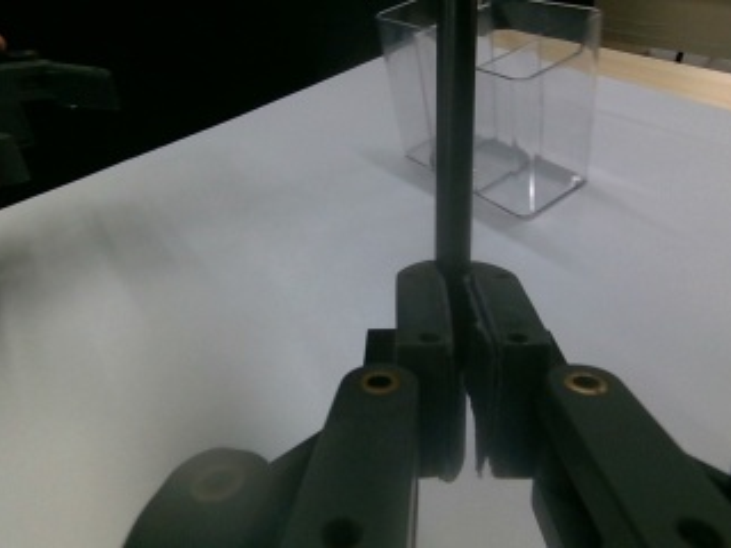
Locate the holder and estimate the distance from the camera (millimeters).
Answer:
(524,108), 243 millimeters

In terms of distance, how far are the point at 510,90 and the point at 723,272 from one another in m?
0.135

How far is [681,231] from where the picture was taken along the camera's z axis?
0.248 meters

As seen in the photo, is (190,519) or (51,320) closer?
(190,519)

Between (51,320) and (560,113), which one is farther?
(51,320)

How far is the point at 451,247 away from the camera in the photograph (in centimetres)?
8.5

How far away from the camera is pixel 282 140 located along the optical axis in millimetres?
440

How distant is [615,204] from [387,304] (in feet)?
0.479

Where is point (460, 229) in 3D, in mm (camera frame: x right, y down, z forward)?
(16, -8, 84)

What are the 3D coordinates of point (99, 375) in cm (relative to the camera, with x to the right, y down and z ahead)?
(-13.9, 5.4, 27.4)

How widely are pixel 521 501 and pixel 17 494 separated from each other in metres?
0.216

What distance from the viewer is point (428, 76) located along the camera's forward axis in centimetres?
28.9

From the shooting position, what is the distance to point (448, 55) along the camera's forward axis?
78 mm

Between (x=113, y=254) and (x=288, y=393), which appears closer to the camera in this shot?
(x=288, y=393)

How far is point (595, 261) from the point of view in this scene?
248 millimetres

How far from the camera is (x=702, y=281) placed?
0.221 meters

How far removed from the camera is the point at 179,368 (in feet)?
0.863

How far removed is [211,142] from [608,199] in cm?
35.2
